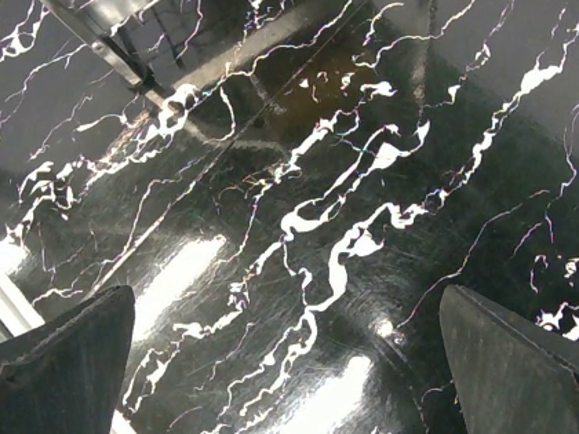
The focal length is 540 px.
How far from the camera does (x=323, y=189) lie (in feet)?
1.210

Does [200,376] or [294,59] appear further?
[294,59]

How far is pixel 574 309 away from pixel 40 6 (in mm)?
462

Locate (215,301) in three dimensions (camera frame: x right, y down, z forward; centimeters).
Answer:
(-5.1, 5.8, 37.0)

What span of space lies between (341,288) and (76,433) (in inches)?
10.12

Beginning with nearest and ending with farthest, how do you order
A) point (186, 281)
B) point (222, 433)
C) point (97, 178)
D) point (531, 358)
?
1. point (531, 358)
2. point (222, 433)
3. point (186, 281)
4. point (97, 178)

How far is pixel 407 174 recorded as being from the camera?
0.358 metres

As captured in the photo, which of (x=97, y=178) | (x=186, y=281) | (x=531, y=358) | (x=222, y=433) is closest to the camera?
(x=531, y=358)

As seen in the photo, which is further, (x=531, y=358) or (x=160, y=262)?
(x=160, y=262)

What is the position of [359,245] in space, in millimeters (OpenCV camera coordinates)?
(46, 19, 356)

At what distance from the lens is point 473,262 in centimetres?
33.9

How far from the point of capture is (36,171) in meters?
0.421

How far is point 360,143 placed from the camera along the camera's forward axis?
36.9 centimetres

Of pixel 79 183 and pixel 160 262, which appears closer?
pixel 160 262

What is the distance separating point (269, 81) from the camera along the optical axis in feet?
1.289

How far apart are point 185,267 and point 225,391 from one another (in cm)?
8.9

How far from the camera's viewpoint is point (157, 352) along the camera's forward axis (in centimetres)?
37.2

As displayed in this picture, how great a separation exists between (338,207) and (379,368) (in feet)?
0.355

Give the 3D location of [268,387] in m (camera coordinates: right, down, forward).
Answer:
(-0.014, 0.112, 0.351)

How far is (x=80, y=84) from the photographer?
427mm

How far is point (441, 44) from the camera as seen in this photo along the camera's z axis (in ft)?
1.216

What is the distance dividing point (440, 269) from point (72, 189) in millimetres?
275

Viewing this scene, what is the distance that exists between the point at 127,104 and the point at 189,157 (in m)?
0.070
